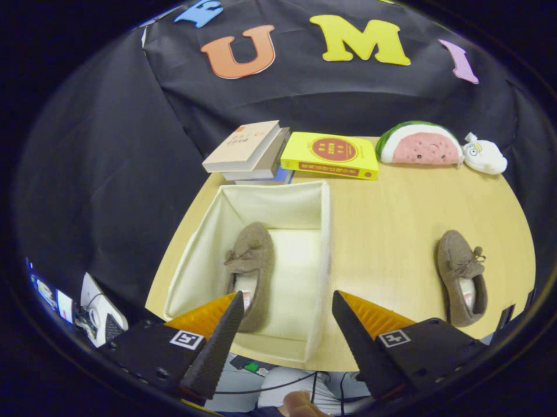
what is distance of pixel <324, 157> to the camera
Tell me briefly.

About 0.48 meters from the camera.

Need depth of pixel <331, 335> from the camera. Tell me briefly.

0.23 meters from the camera.

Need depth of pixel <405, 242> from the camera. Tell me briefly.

Approximately 0.32 meters.

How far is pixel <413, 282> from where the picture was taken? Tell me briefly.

It's about 0.25 meters away.

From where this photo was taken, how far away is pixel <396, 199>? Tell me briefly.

Depth: 0.40 meters.

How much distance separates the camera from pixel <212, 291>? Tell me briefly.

Roughly 0.27 meters.

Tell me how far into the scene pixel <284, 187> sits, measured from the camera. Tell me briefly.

Roughly 0.28 meters.

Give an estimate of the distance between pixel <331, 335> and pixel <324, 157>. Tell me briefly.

My estimate is 0.48 meters.

